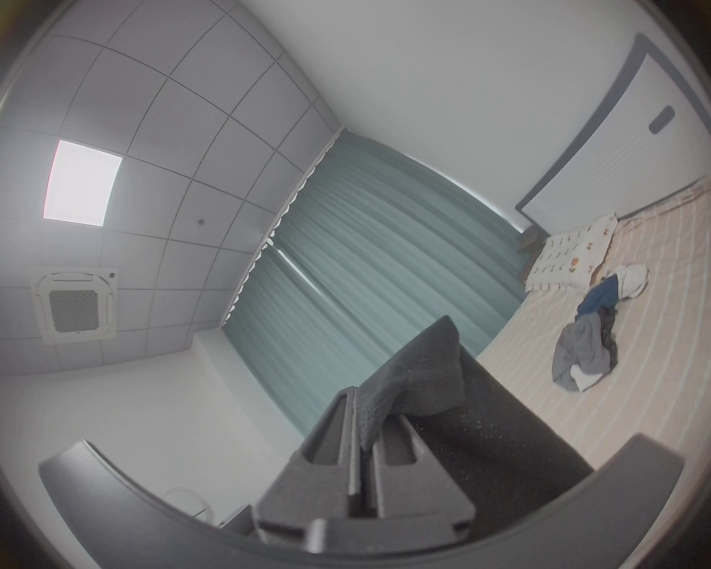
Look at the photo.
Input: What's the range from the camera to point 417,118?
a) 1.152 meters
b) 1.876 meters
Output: a
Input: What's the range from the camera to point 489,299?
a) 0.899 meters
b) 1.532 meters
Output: b
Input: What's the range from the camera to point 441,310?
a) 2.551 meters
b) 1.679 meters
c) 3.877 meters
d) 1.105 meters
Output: b
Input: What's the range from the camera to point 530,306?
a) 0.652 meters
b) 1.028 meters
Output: b
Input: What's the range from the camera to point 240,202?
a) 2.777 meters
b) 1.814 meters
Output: b
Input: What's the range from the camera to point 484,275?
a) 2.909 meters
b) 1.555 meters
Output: b
